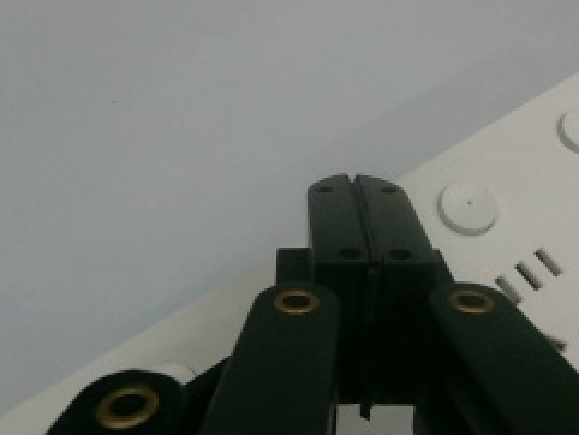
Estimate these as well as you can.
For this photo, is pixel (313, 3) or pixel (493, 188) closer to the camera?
pixel (493, 188)
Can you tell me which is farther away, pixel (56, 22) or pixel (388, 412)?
pixel (56, 22)
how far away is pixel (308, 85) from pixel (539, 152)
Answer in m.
0.088
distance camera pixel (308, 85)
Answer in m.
0.194
